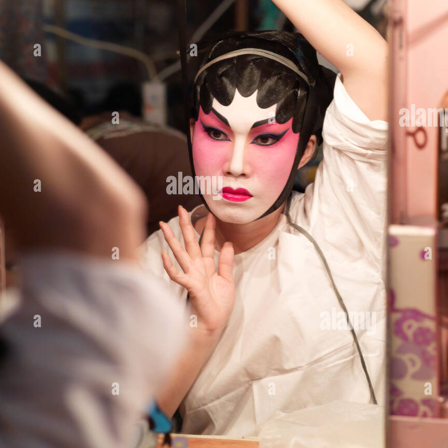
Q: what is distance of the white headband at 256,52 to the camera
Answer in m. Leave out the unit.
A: 1.68
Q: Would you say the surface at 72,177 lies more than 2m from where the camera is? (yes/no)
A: no
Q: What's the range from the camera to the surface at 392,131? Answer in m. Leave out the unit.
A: 1.63
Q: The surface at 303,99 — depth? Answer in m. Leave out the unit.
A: 1.69
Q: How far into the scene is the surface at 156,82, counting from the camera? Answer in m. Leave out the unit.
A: 1.70
